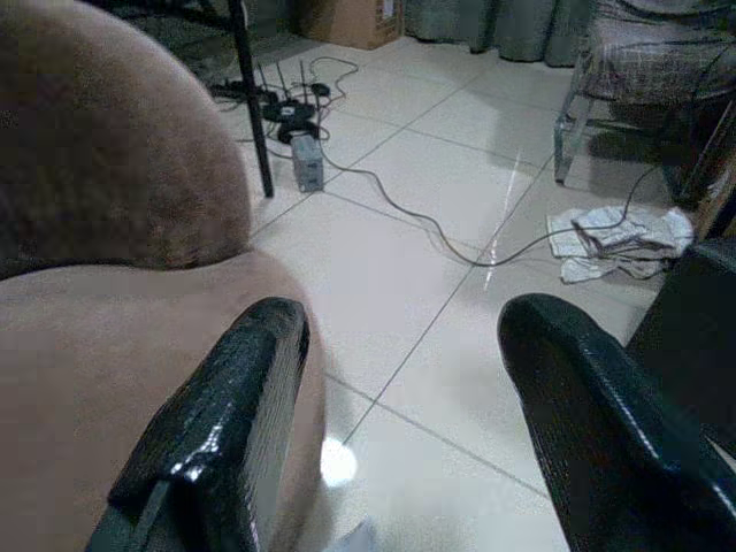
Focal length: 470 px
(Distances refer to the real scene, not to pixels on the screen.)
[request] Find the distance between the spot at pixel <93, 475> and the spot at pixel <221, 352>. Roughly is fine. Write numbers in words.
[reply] Forty-three centimetres
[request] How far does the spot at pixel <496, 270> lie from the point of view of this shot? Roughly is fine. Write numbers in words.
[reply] One hundred eighteen centimetres
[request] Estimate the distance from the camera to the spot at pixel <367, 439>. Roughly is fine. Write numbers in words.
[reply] Eighty-seven centimetres
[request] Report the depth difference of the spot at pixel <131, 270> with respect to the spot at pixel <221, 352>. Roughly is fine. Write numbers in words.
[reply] Fifty-six centimetres
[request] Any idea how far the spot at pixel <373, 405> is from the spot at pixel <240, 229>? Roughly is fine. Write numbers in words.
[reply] Forty-five centimetres
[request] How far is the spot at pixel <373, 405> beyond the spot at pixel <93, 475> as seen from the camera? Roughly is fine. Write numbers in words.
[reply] Fifty-one centimetres
